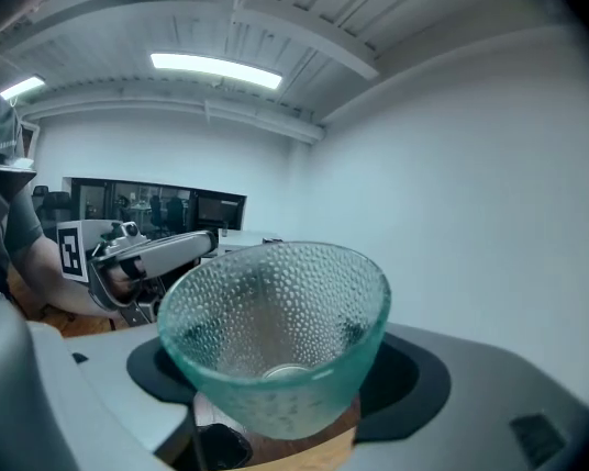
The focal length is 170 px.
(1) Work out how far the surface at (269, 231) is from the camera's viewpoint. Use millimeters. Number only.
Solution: 2903
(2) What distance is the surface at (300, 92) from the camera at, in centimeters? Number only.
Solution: 195.5
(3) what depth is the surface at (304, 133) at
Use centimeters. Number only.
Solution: 212.2
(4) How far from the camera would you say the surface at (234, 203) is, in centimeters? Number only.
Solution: 300.0
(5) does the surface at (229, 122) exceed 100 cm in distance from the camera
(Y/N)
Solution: Y.
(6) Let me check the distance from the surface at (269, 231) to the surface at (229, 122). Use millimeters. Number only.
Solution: 1983
